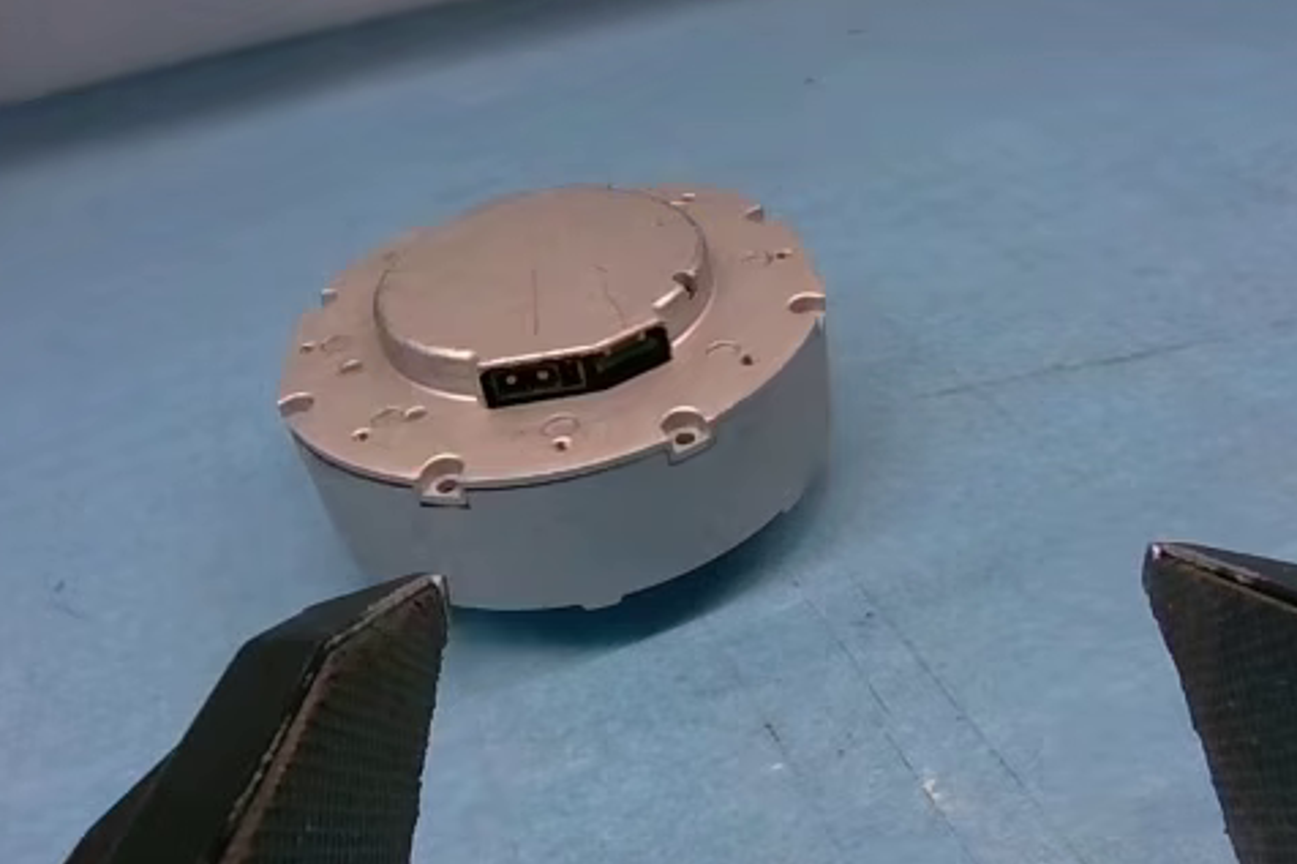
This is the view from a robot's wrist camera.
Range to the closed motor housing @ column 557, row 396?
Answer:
17.2cm
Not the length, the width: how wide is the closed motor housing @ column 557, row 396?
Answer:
9.2cm
